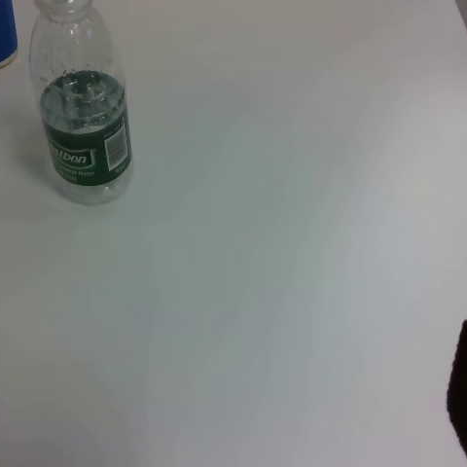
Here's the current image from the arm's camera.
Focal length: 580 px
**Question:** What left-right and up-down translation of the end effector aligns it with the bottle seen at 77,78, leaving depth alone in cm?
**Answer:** Go 7.4 centimetres to the left and 2.6 centimetres up.

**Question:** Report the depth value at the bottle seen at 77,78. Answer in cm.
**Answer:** Its depth is about 36.1 centimetres.

